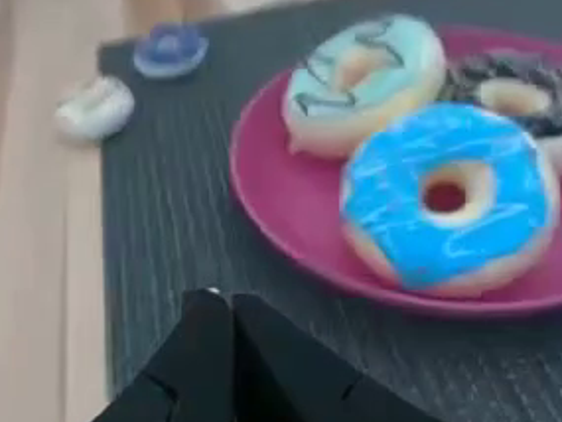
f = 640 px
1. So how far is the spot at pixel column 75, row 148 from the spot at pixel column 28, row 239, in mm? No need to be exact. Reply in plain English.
74mm
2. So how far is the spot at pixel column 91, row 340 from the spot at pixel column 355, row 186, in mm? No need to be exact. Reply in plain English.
132mm
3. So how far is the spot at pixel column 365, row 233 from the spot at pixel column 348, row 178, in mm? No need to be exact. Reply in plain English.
27mm
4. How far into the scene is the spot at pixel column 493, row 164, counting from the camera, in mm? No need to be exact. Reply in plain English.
The camera is 268mm from the spot at pixel column 493, row 164.
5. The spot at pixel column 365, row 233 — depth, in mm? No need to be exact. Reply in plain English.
270mm from the camera.
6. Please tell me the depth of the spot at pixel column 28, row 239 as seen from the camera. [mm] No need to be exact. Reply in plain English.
320mm or so.
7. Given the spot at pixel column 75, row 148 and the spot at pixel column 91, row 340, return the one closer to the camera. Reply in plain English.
The spot at pixel column 91, row 340, it seems.
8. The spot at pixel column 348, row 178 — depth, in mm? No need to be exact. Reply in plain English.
About 284mm.
